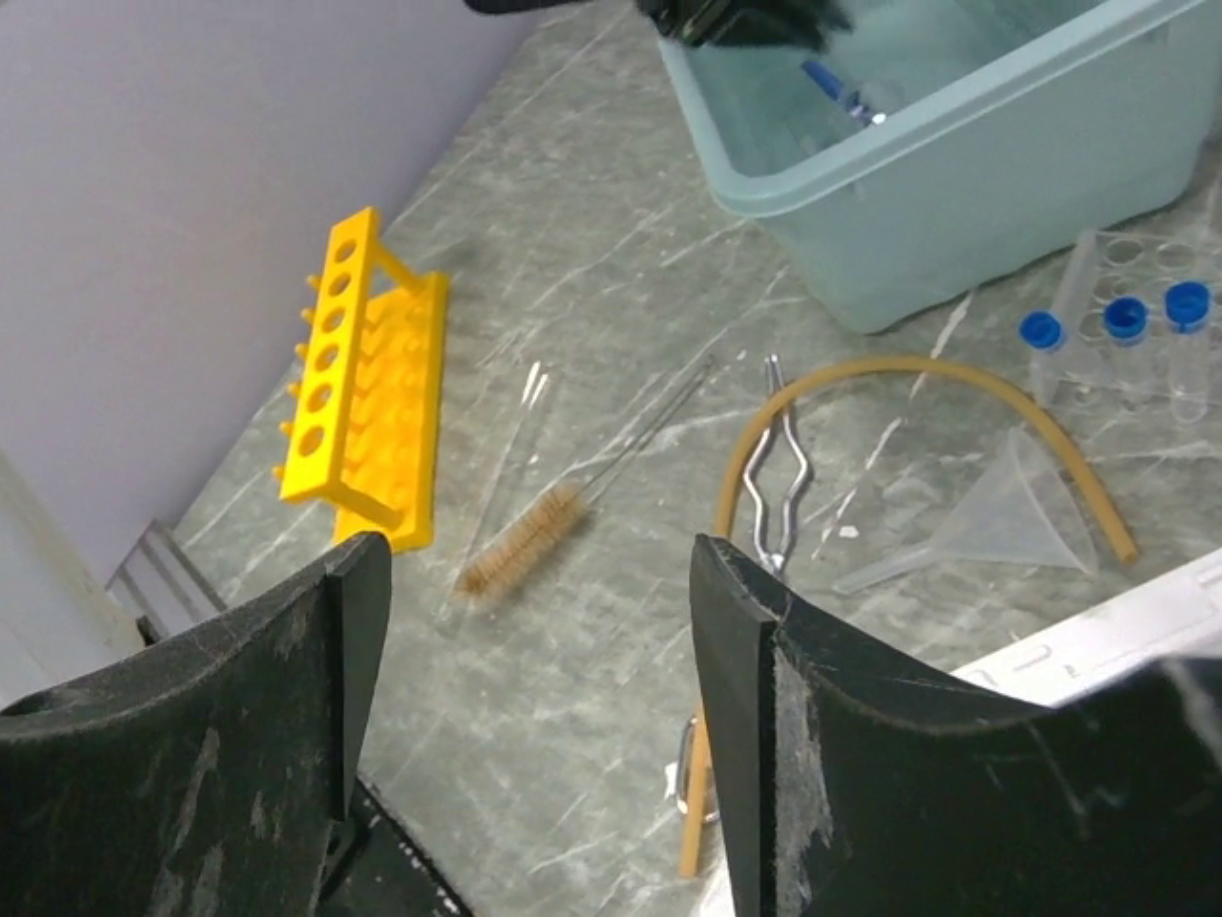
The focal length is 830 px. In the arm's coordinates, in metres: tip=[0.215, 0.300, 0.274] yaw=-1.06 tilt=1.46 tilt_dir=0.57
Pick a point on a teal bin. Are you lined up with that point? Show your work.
Teal bin: at (1047, 96)
Where the gripper would land if lowered vertically: (880, 801)
Offset right in the picture ~ 0.132 m
Offset up in the picture ~ 0.209 m
Picture right, in the arm's axes = (cos(yaw), sin(yaw)) = (cos(-1.06), sin(-1.06)) = (0.489, -0.872)
Picture up, in the arm's axes = (-sin(yaw), cos(yaw)) = (0.872, 0.489)
Move = offset right * picture right + offset up * picture up = 0.132 * (0.489, -0.872) + 0.209 * (0.872, 0.489) = (0.247, -0.013) m
Target = tip + move = (0.215, 0.300) + (0.247, -0.013) = (0.462, 0.287) m
Length of the move = sqrt(0.247**2 + (-0.013)**2) = 0.247 m
Lined up (within 0.02 m)? 0.247 >= 0.02, so no
